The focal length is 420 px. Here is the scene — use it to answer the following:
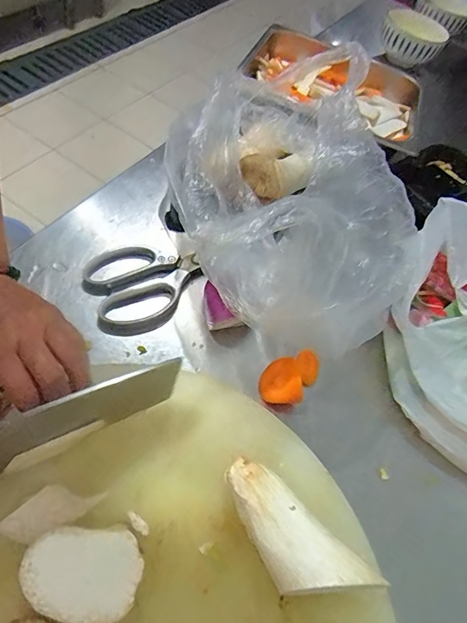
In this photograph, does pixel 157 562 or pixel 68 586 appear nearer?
pixel 68 586

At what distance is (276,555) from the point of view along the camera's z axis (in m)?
0.316

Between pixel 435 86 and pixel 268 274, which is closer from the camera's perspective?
pixel 268 274

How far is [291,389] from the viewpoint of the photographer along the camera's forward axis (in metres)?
0.430

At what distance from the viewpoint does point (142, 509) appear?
350mm

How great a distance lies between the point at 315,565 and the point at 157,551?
0.119 metres

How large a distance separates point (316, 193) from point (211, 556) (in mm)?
311

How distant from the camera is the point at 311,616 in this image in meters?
0.329

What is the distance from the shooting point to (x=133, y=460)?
36.8cm

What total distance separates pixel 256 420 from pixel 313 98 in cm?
55.2

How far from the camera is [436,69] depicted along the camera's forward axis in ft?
3.018

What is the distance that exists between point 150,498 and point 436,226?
396 mm

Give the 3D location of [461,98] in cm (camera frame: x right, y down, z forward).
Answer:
(55.5, -52.0, 98.3)

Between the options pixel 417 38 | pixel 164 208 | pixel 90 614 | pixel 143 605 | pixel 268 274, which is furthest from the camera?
pixel 417 38

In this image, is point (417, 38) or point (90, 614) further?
point (417, 38)

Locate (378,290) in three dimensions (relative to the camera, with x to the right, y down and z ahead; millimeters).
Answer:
(140, -21, 406)

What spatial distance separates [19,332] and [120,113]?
1946mm

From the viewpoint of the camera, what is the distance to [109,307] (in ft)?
1.515

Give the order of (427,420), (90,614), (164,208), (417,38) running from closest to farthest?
(90,614) → (427,420) → (164,208) → (417,38)

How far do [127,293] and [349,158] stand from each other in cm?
28.0

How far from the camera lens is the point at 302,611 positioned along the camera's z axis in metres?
0.331

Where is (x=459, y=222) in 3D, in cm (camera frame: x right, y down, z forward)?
(24.2, -9.6, 44.4)

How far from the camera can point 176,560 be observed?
337 millimetres
